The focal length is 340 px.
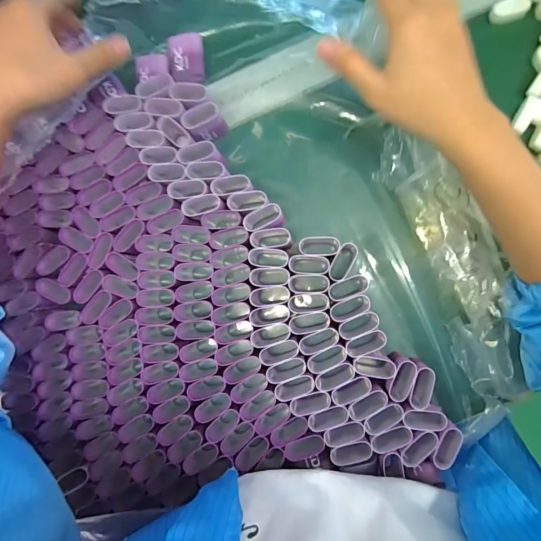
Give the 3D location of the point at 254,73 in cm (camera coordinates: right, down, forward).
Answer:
(-1.5, -20.1, 34.5)

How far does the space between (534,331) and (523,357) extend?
1.74 inches

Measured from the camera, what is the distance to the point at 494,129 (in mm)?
226

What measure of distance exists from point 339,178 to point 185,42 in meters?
0.209

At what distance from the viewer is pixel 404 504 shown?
0.226 metres

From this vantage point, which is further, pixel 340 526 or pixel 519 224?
pixel 519 224

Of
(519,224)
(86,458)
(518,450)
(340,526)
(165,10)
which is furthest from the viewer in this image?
(165,10)

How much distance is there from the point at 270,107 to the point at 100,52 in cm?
15.2

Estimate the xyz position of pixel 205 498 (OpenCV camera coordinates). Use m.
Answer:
(-0.041, 0.146, 0.220)

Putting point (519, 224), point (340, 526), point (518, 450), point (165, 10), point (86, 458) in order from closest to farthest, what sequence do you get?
point (340, 526) < point (519, 224) < point (518, 450) < point (86, 458) < point (165, 10)

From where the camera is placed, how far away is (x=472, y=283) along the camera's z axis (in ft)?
0.920

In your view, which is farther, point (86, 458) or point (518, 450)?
point (86, 458)

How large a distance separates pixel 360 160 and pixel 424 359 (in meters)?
0.194

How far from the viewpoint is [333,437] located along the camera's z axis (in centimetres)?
29.8

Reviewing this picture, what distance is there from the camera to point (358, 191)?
316mm

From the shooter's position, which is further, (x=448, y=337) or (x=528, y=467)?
(x=448, y=337)

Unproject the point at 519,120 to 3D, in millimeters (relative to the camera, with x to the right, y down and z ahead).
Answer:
(228, -138, 296)

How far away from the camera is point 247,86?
1.130 ft

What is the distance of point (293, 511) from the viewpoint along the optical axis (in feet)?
0.737

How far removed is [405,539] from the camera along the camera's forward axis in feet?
0.648

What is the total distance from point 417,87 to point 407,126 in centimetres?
2.6

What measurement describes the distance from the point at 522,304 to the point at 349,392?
0.532 feet

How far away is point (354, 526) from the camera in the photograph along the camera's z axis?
21.1 cm
